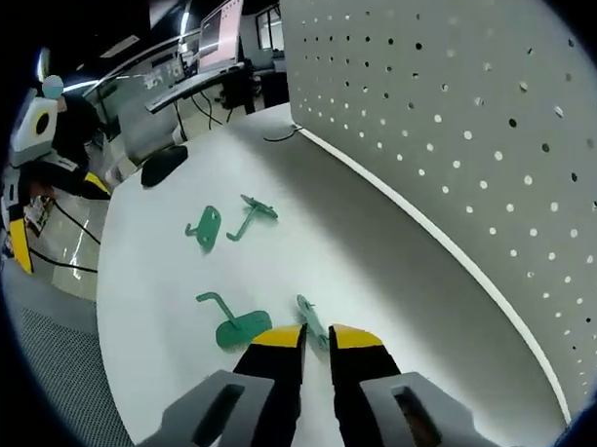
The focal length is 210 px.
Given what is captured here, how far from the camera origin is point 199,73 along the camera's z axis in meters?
0.556

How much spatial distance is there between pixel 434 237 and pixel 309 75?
23.8 cm

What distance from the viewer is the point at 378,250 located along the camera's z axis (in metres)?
0.163

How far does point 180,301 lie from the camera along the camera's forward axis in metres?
0.152

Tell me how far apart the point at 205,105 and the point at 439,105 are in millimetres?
4090

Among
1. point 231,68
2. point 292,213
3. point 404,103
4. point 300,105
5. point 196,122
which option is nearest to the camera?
point 404,103

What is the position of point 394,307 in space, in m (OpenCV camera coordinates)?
(0.070, 0.062, 0.131)

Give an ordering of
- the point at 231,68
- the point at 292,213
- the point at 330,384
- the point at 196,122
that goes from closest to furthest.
the point at 330,384 → the point at 292,213 → the point at 231,68 → the point at 196,122

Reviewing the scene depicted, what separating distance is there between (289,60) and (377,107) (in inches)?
6.79

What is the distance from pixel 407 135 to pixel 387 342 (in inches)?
6.40

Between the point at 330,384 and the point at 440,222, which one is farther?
the point at 440,222

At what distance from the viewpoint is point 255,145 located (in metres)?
0.302

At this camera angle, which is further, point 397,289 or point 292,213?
point 292,213

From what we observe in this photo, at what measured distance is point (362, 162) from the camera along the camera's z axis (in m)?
0.217

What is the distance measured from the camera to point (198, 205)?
228mm

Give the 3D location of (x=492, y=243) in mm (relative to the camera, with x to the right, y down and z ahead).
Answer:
(148, 15, 105)

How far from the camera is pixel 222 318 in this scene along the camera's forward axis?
14.1 centimetres

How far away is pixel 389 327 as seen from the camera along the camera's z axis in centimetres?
12.2

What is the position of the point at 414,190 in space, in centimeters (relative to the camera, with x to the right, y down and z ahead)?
(10.6, -3.1, 16.7)

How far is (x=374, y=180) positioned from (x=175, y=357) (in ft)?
0.863

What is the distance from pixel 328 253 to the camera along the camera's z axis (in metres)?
0.168

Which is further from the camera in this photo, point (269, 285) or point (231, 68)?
point (231, 68)

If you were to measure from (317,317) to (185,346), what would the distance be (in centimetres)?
11.0
